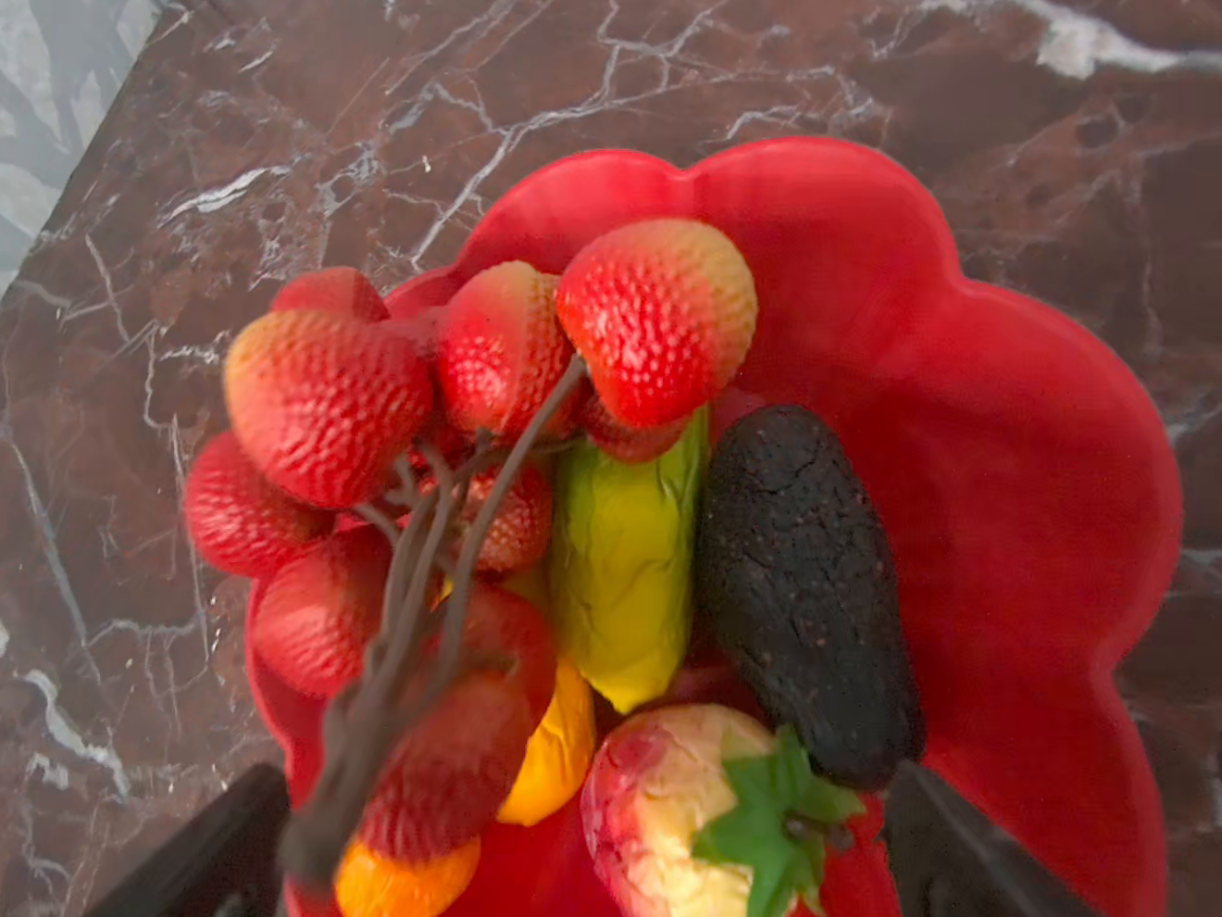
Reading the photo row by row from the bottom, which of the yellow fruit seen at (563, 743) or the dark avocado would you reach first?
The yellow fruit.
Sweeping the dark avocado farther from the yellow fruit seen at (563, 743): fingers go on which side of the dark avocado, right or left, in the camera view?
Left.
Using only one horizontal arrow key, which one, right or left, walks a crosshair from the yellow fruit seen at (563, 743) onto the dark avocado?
Right.
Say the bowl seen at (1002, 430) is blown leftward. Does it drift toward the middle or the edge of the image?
The middle.
